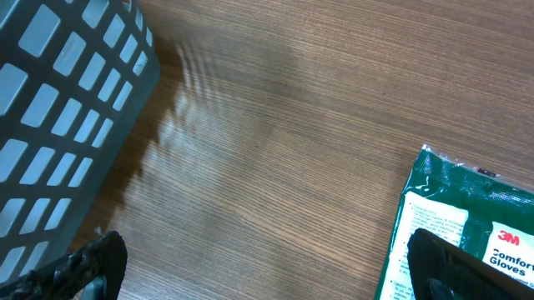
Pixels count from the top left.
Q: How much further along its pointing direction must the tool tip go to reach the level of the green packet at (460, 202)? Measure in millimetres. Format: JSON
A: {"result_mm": 121}
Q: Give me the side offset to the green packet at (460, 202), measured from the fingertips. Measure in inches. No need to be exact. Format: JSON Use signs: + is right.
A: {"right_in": 7}
